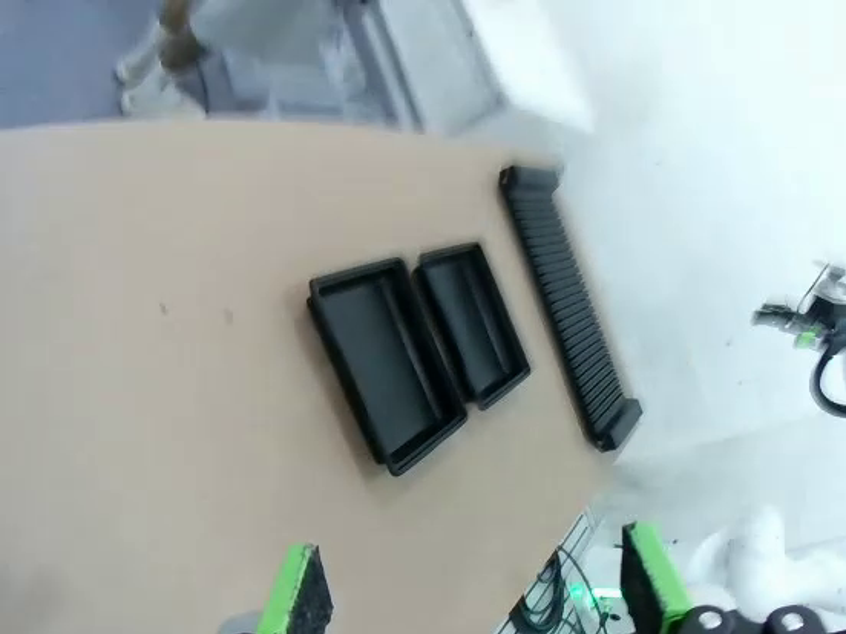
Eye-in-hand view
wondering how long the shallow black plastic tray at <396, 383> is
Report lengths in cm. Digits only.
19.1
Tell me the distance between the camera and the shallow black plastic tray at <396, 383>. Report lengths in cm. Digits only.
55.6
